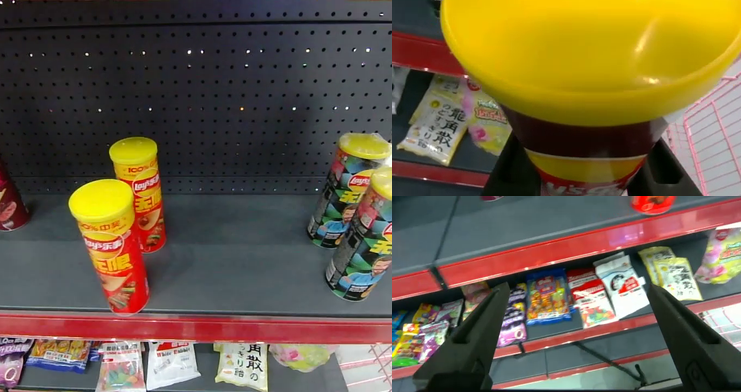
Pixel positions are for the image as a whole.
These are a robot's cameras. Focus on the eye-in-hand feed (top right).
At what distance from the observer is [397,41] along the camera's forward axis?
30.1cm

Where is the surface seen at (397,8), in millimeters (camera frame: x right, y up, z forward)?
(-197, 104, 309)

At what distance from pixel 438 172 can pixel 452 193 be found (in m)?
0.381

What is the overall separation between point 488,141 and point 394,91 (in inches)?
11.51

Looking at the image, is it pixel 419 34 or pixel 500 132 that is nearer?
pixel 419 34

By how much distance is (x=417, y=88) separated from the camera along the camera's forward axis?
28.15 inches

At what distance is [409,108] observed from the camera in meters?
0.676

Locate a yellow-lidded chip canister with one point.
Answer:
[595,33]

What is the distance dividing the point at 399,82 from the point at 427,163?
248mm

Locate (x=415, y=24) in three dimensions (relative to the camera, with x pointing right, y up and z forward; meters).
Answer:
(-0.170, 0.082, 0.298)

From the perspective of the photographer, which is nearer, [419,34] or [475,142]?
[419,34]

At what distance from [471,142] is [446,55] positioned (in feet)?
1.298

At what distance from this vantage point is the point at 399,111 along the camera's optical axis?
2.188 ft

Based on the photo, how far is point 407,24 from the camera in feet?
0.968

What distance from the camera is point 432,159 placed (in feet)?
1.999

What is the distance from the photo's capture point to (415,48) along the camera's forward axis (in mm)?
305

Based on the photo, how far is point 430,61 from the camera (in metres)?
0.314
